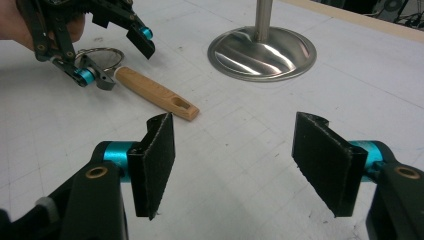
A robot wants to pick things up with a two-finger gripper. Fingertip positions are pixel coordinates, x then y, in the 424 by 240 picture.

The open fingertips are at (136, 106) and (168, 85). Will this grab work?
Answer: Yes

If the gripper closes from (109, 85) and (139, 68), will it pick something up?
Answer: No

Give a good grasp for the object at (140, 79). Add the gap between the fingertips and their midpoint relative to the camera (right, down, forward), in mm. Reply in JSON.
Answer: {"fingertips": [[139, 106], [166, 85]], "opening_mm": 42, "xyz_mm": [-66, -28, 248]}

